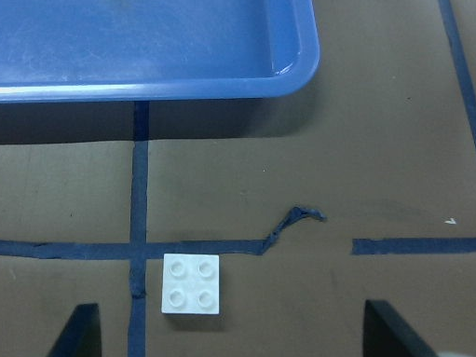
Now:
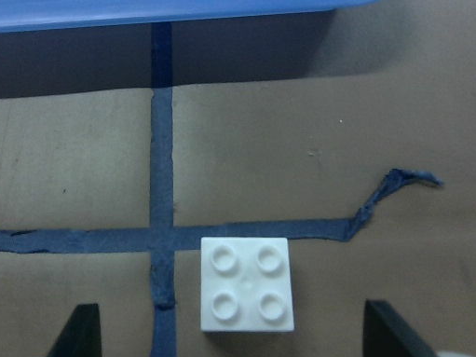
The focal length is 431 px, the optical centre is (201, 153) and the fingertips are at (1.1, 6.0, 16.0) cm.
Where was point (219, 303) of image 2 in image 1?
[173, 297]
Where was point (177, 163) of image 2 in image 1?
[150, 198]
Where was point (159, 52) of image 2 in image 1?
[139, 113]
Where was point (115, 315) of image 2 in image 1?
[105, 302]
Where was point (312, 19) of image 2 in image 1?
[247, 100]
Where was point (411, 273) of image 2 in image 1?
[299, 278]
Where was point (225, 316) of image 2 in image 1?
[177, 304]
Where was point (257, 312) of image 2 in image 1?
[197, 302]
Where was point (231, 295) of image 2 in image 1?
[181, 291]
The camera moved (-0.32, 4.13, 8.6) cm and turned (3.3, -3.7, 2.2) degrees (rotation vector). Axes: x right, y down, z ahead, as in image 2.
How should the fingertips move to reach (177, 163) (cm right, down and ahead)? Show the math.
Same point in image 1: (150, 198)
Lens distortion: small
Without the rotation = (150, 198) rotated by (-3.3, 3.7, -2.2) degrees = (180, 224)
Disparity in y = 224 - 163 = 61 px
Pixels from centre = 224 - 153 = 71 px
Depth = (focal length * move down - pixels from centre * move ahead) / disparity = (431 * 4.13 - 71 * 8.6) / 61 = (1780.03 - 610.6) / 61 = 1169.43 / 61 = 19.2 cm
Right of the camera = (x - centre x) * depth / focal length = (177 - 201) * 19.2 / 431 = -1.1 cm
Down from the camera = (y - centre y) * depth / focal length = (163 - 153) * 19.2 / 431 = 0.4 cm
From the fingertips = (right, down, depth) - fingertips = (-1.1, 0.4, 19.2) - (1.1, 6.0, 16.0) = (-2.2, -5.6, 3.2) cm
If I closed now, would that point be between the fingertips? no
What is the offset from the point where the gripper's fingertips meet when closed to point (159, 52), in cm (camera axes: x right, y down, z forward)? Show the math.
Same point in image 1: (139, 113)
Lens distortion: small
Without the rotation = (139, 113) rotated by (-3.3, 3.7, -2.2) degrees = (166, 140)
Disparity in y = 140 - 52 = 88 px
Pixels from centre = 140 - 153 = -13 px
Depth = (focal length * move down - pixels from centre * move ahead) / disparity = (431 * 4.13 - (-13) * 8.6) / 88 = (1780.03 - (-111.8)) / 88 = 1891.83 / 88 = 21.5 cm
Right of the camera = (x - centre x) * depth / focal length = (159 - 201) * 21.5 / 431 = -2.1 cm
Down from the camera = (y - centre y) * depth / focal length = (52 - 153) * 21.5 / 431 = -5.0 cm
From the fingertips = (right, down, depth) - fingertips = (-2.1, -5.0, 21.5) - (1.1, 6.0, 16.0) = (-3.2, -11.0, 5.5) cm
If I closed now, would that point be between the fingertips? no
